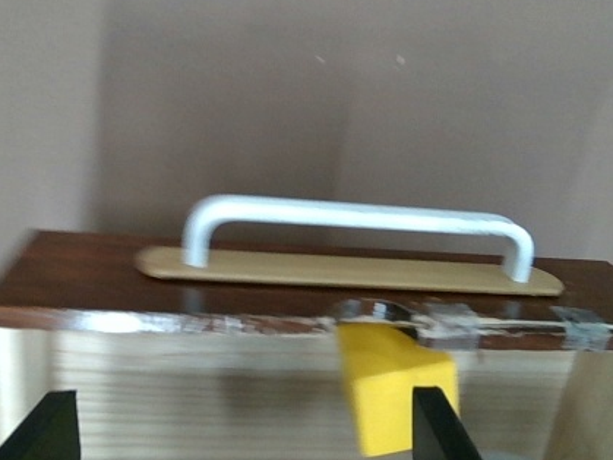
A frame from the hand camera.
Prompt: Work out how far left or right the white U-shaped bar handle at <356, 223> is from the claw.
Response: Right by 4.5 cm

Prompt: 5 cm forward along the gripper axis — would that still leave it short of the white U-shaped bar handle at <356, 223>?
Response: Yes

